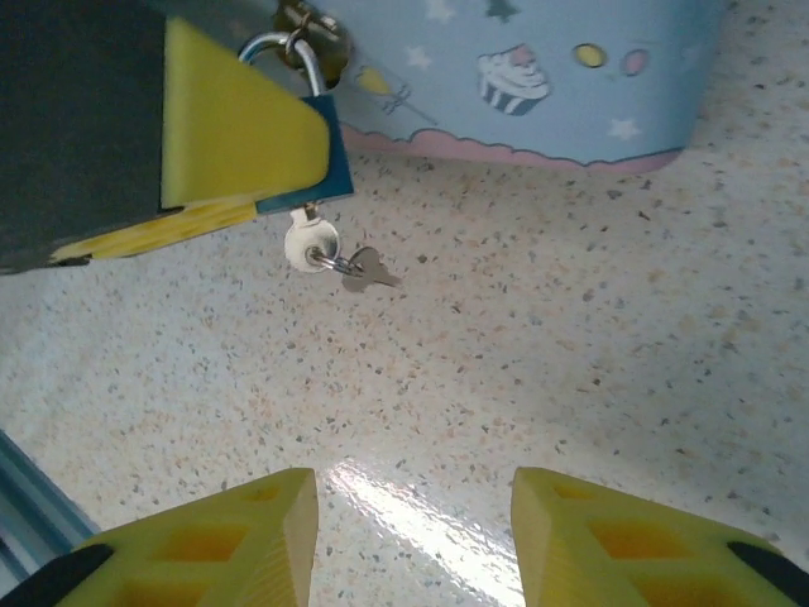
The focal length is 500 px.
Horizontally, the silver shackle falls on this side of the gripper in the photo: left
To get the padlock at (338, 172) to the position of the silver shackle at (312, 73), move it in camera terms 0.6 cm to the left, 2.4 cm up and 0.0 cm forward.
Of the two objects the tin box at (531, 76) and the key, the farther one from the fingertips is the tin box.
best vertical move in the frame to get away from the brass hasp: down
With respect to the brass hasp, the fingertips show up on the right side of the frame.
